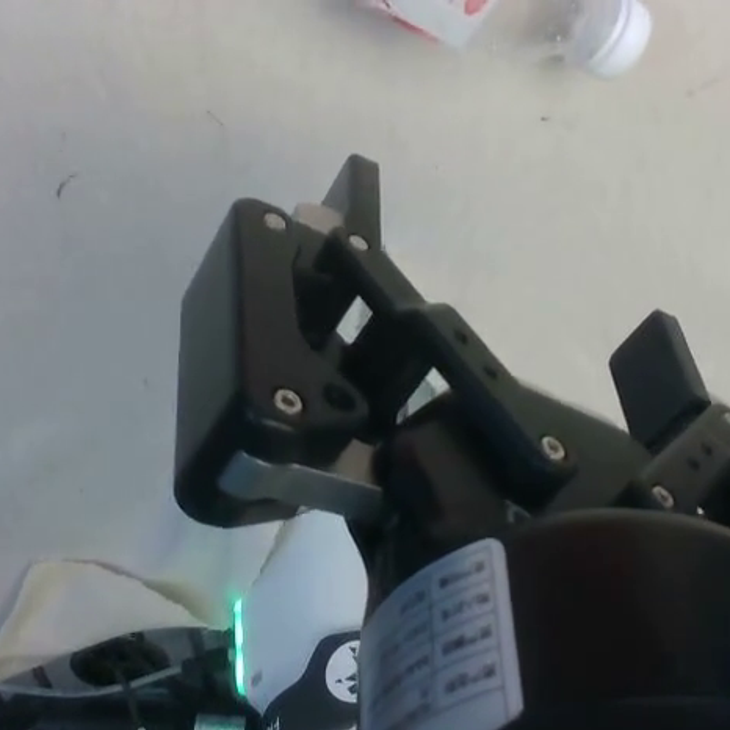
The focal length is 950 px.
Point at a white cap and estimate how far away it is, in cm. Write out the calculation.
Pixel: (613, 35)
Edge pixels: (578, 27), (646, 46)
Span in the image = √((646 − 578)² + (46 − 27)²) = 71 px
Physical span ≈ 2.8 cm
Depth = focal length × physical span / span in the image = 950 × 2.8 / 71 = 37.5 cm
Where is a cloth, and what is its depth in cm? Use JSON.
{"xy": [74, 141], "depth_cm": 43.5}
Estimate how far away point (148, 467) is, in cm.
58.1
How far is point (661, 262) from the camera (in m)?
0.516
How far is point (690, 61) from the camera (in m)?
0.441
